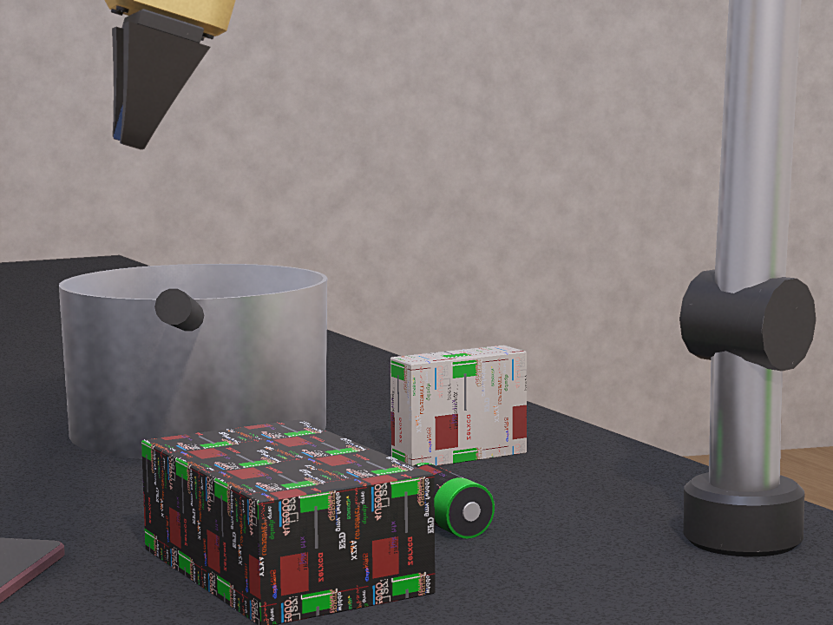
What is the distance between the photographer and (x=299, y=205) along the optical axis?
14.351ft

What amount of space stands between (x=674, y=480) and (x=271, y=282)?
1.288ft

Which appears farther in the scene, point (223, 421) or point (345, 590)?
point (223, 421)

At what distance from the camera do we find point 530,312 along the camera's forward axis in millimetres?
4563

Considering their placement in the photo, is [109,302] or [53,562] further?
[109,302]

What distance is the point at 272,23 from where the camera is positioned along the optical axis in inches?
168.88

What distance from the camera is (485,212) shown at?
4492mm

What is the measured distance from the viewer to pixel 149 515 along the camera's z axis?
3.179ft

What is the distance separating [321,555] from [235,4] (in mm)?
3543

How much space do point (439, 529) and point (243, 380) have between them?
0.786 ft

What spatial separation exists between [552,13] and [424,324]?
0.885m

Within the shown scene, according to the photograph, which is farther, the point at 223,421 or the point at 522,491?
the point at 223,421

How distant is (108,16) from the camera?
13.757 ft

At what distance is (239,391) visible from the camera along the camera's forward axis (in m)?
1.195

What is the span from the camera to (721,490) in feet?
3.165

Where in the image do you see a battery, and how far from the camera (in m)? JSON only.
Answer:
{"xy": [460, 503], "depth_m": 0.991}

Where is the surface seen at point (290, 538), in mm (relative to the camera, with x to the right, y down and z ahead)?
(-63, 113, 848)

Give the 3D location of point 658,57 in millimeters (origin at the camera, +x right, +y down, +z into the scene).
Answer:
(648, -683, 4540)
